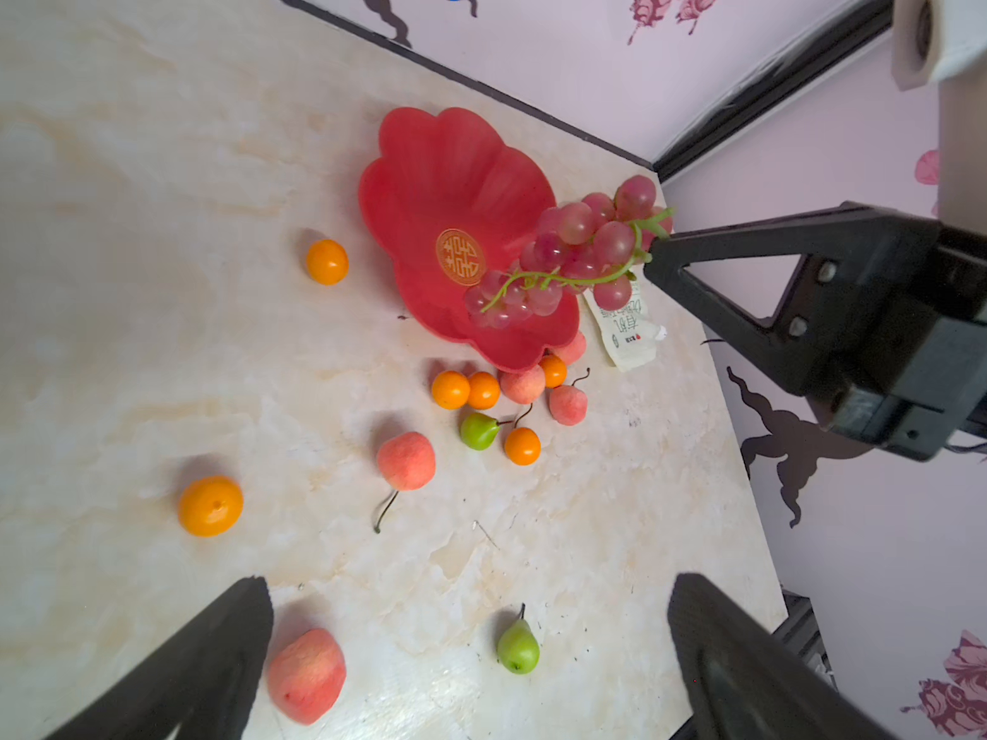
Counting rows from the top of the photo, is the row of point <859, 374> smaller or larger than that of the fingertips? Smaller
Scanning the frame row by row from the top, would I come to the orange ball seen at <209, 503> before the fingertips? Yes
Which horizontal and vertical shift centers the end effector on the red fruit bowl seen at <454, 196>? 0.7 cm to the left, then 3.2 cm up
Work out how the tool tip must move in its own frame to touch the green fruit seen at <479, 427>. 1.5 cm to the right, then 12.2 cm down, then 23.9 cm forward
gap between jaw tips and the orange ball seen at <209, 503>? 20.3 cm
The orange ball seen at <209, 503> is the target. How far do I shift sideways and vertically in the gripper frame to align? 14.1 cm to the left, then 8.5 cm down
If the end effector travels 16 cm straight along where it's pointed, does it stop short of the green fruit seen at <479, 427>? Yes
